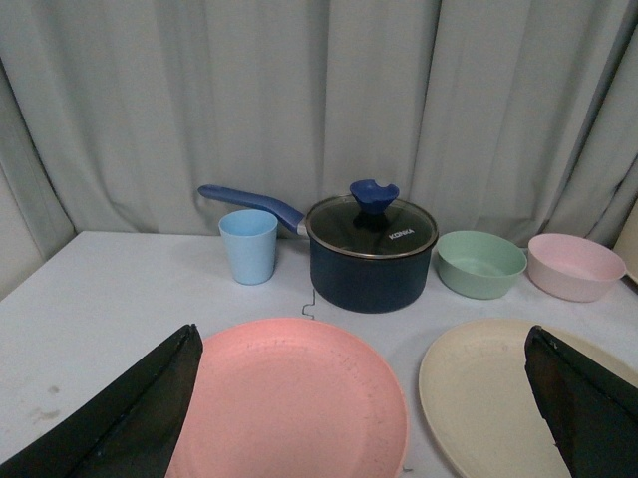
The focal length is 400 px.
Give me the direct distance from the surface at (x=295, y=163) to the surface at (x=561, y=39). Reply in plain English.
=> They're about 36.1 cm apart.
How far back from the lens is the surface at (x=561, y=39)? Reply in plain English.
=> 47.0 cm, roughly.
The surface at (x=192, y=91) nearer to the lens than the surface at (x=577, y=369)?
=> No.
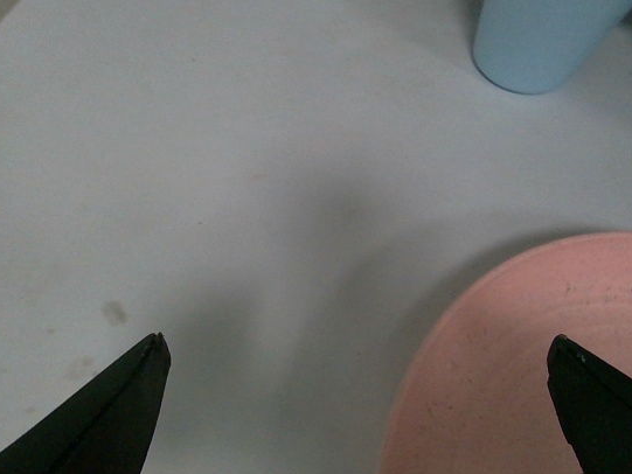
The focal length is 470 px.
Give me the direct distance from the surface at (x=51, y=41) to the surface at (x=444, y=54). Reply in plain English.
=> They're about 24.2 cm apart.
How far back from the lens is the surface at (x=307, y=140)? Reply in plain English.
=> 25.0 cm, roughly.
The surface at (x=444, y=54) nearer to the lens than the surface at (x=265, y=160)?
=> No.
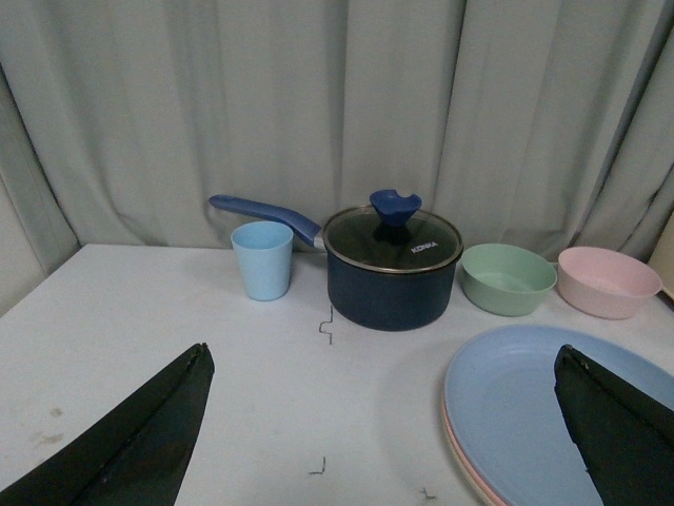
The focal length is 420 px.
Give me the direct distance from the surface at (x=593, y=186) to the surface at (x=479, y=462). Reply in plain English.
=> They're about 40.5 cm apart.
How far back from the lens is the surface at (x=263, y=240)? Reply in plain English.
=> 55.6 cm, roughly.
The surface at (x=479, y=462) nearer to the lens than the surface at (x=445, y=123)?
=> Yes.
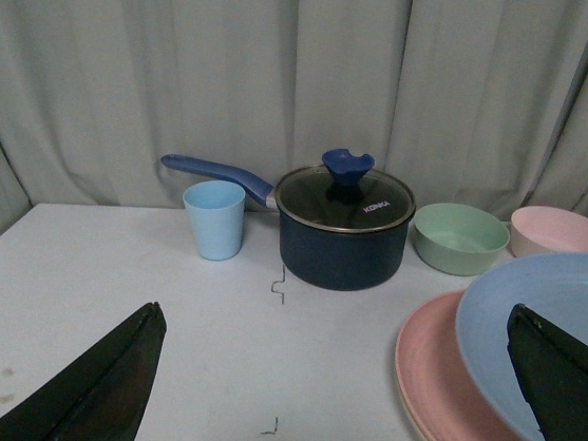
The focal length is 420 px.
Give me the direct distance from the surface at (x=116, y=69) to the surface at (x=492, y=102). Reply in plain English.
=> They're about 47.6 cm apart.
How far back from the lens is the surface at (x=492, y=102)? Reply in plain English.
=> 53.9 cm, roughly.
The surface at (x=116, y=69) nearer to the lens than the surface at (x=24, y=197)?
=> Yes.
